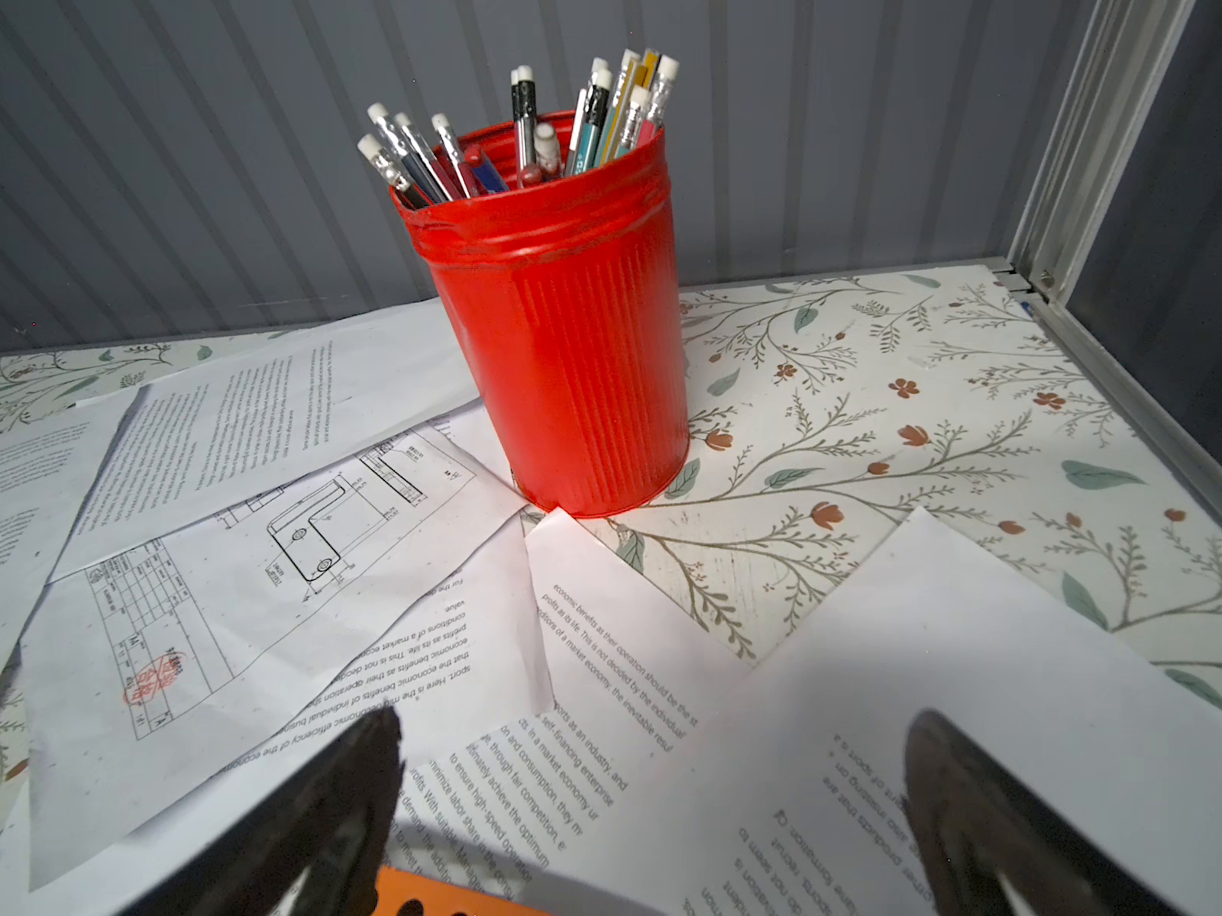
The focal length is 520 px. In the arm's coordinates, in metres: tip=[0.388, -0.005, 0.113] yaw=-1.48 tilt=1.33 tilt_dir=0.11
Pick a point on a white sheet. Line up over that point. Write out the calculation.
White sheet: at (768, 812)
Where the gripper would land: (682, 883)
Error right in the image ≈ 0.030 m
Error up in the image ≈ 0.016 m
Image right, in the arm's axes = (cos(yaw), sin(yaw)) = (cos(-1.48), sin(-1.48)) = (0.091, -0.996)
Image up, in the arm's axes = (-sin(yaw), cos(yaw)) = (0.996, 0.091)
Move = error right × image right + error up × image up = 0.030 × (0.091, -0.996) + 0.016 × (0.996, 0.091) = (0.019, -0.028) m
Target = tip + move = (0.388, -0.005) + (0.019, -0.028) = (0.407, -0.033) m
Length of the move = √(0.019² + (-0.028)²) = 0.034 m
Lined up before moving (within 0.02 m)? 0.034 ≥ 0.02, so no
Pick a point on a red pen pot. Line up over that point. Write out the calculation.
Red pen pot: at (550, 262)
Where the gripper would land: (682, 883)
Error right in the image ≈ -0.031 m
Error up in the image ≈ 0.140 m
Image right, in the arm's axes = (cos(yaw), sin(yaw)) = (cos(-1.48), sin(-1.48)) = (0.091, -0.996)
Image up, in the arm's axes = (-sin(yaw), cos(yaw)) = (0.996, 0.091)
Move = error right × image right + error up × image up = -0.031 × (0.091, -0.996) + 0.140 × (0.996, 0.091) = (0.137, 0.044) m
Target = tip + move = (0.388, -0.005) + (0.137, 0.044) = (0.525, 0.039) m
Length of the move = √(0.137² + 0.044²) = 0.144 m
Lined up before moving (within 0.02 m)? 0.144 ≥ 0.02, so no
